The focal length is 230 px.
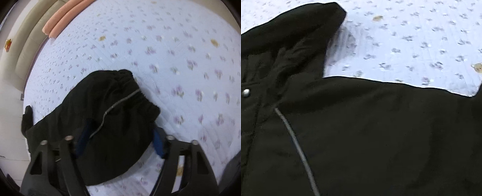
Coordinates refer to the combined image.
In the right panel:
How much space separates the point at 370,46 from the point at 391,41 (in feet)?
0.11

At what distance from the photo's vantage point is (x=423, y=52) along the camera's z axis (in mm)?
315

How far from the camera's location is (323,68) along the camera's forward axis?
13.56 inches

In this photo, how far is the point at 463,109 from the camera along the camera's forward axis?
0.21 meters

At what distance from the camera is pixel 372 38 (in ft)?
1.23

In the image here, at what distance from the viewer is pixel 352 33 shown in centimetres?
40.3

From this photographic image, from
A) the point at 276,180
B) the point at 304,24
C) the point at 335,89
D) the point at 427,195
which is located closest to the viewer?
the point at 427,195

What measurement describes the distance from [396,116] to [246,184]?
0.18 meters

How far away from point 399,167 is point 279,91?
0.652ft

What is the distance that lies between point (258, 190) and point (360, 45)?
0.847ft

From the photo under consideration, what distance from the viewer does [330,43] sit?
1.309 feet

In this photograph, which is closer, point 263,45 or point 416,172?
point 416,172

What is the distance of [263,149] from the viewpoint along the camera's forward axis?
248 mm

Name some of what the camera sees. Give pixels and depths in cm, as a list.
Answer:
- flowered bed (453,1): 40.6 cm

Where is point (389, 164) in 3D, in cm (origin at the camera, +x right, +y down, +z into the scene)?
(2.3, 5.6, 18.6)

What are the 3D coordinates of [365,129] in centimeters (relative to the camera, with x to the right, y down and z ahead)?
(0.4, 3.0, 22.0)

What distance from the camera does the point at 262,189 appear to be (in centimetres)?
21.3

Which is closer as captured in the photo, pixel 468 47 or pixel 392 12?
pixel 468 47
